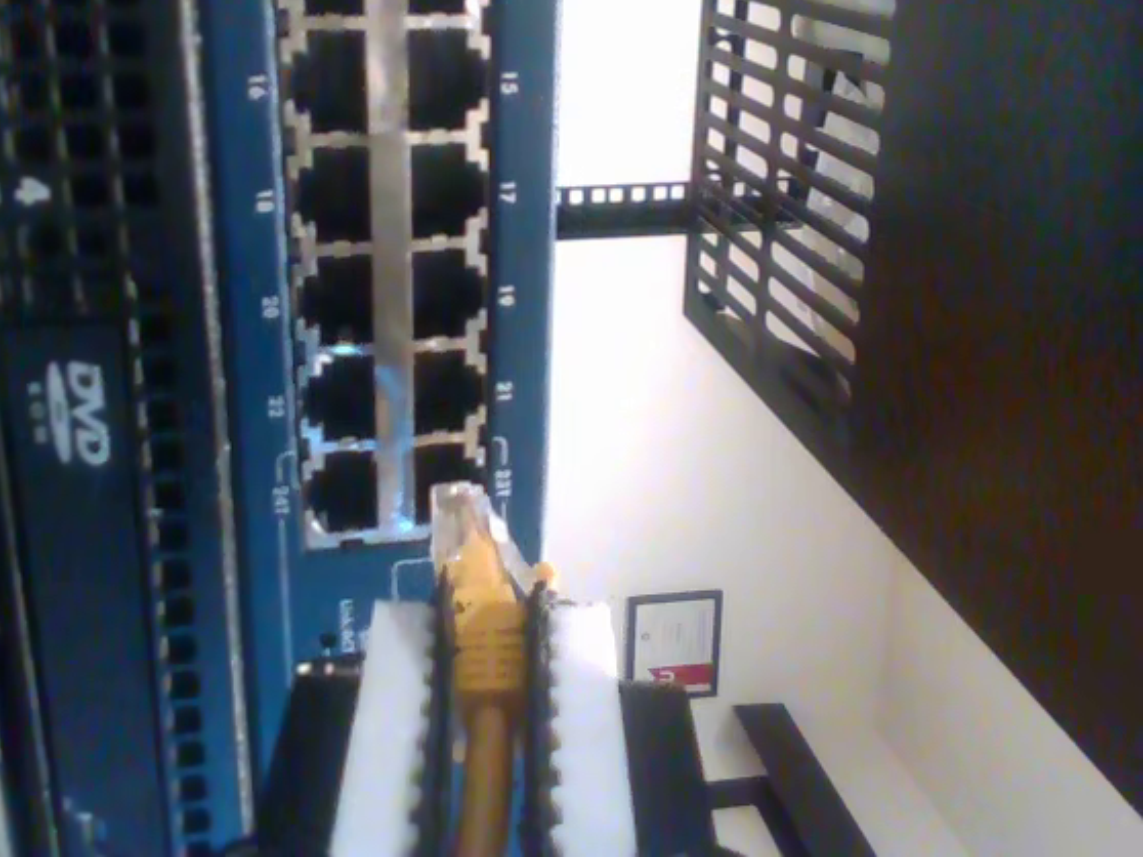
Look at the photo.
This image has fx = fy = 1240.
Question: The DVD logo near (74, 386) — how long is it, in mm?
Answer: It's 13mm long.

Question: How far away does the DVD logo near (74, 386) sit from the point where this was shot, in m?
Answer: 0.153m, roughly.

